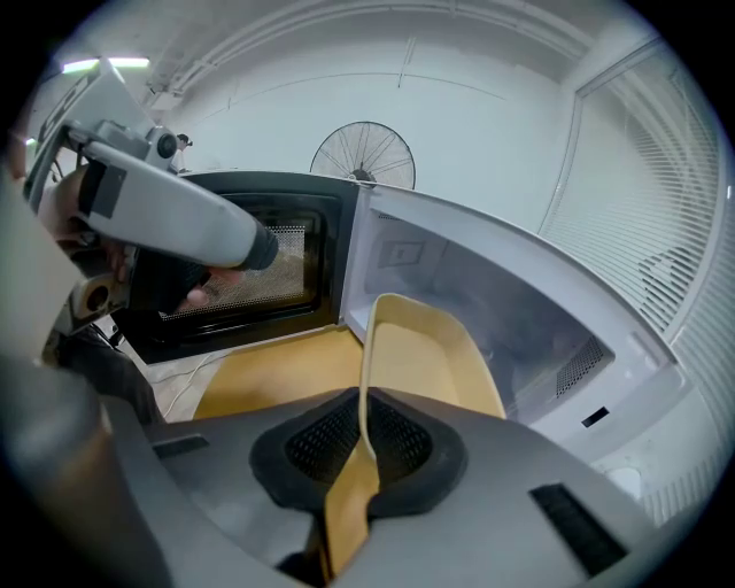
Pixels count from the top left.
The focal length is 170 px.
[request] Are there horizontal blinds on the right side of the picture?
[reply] Yes, there are.
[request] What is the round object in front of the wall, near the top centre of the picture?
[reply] A fan
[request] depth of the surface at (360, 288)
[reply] Around 29.0 cm
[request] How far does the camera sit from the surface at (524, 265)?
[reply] Around 9.6 cm
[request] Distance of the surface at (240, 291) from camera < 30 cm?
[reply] Yes
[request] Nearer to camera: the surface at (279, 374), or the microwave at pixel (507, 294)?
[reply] The surface at (279, 374)
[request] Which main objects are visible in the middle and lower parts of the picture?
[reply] An open microwave, a tan container with a handle, and grippers
